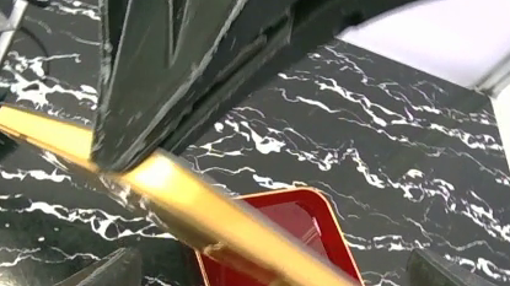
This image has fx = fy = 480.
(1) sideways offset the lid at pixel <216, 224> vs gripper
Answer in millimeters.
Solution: left: 17
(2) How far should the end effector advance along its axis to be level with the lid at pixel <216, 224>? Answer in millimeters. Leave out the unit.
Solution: 9
